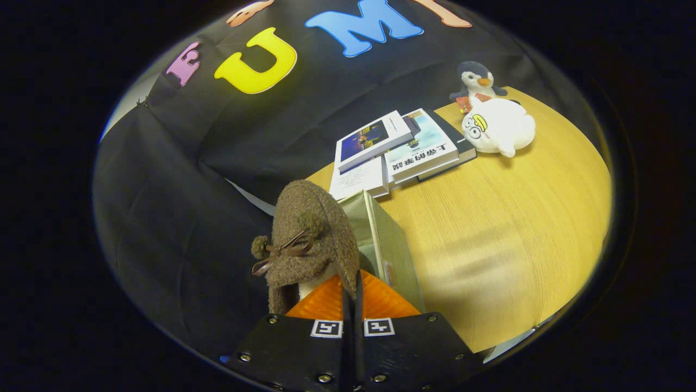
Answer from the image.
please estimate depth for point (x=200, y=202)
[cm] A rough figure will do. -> 66
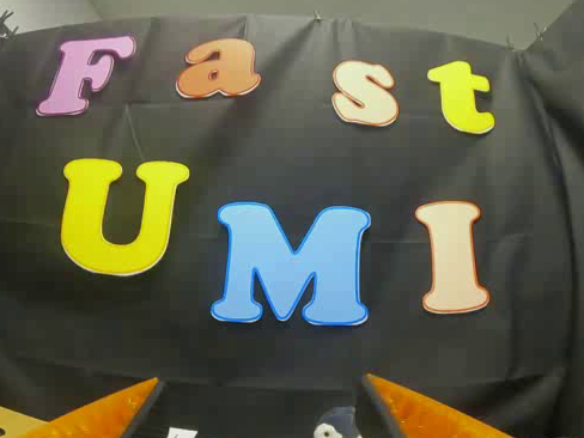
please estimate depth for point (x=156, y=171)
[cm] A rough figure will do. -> 95
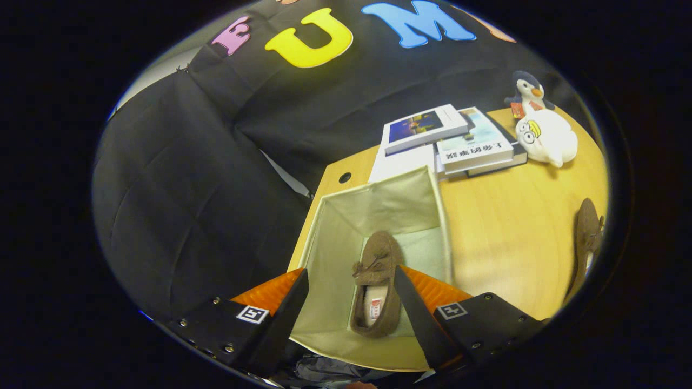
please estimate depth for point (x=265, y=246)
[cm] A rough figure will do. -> 79
